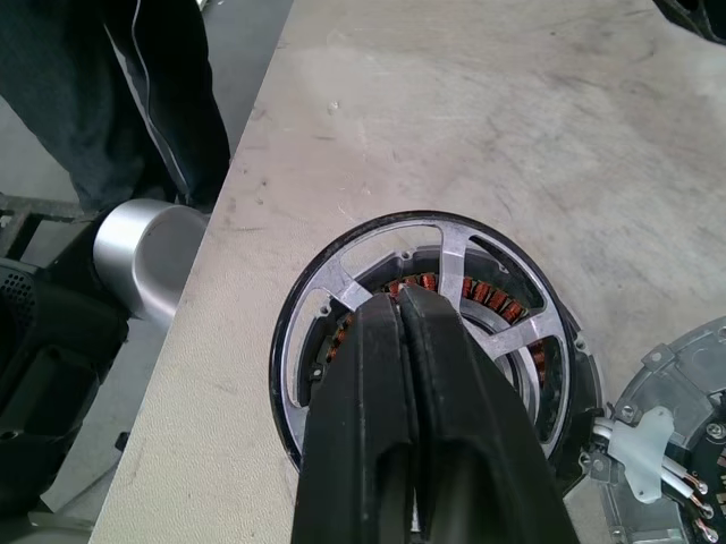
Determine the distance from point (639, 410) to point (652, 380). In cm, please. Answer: Around 0.9 cm, point to point.
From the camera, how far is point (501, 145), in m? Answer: 0.213 m.
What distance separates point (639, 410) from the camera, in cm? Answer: Maybe 11.7 cm.
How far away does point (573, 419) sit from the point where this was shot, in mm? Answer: Around 122 mm.
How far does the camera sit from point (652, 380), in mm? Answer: Around 118 mm.
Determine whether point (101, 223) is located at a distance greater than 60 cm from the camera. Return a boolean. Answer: false
